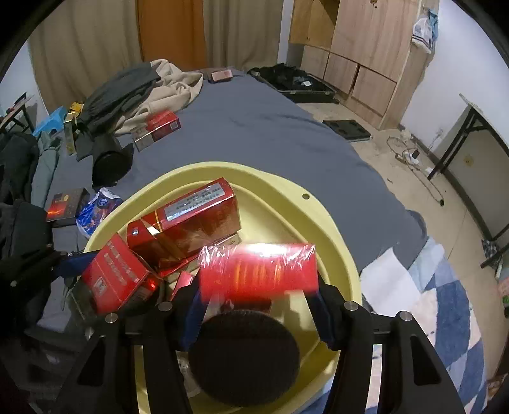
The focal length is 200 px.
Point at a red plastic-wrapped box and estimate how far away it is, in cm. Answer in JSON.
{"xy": [261, 273], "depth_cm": 9.2}
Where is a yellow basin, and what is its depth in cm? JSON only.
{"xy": [321, 223], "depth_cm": 17.1}
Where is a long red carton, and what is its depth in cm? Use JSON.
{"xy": [190, 219], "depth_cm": 13.4}
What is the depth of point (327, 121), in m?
1.110
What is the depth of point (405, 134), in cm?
117.9
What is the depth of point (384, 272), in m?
0.168
